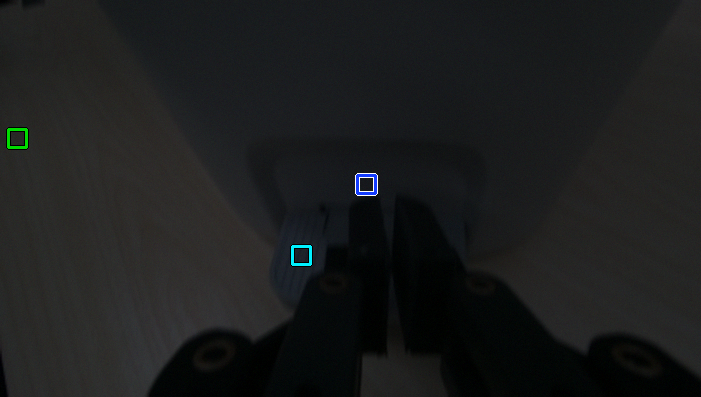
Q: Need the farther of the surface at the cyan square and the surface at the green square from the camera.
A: The surface at the green square lies farther out.
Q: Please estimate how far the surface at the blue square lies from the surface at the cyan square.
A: It's about 30 mm.
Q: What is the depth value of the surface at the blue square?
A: That's 115 mm.
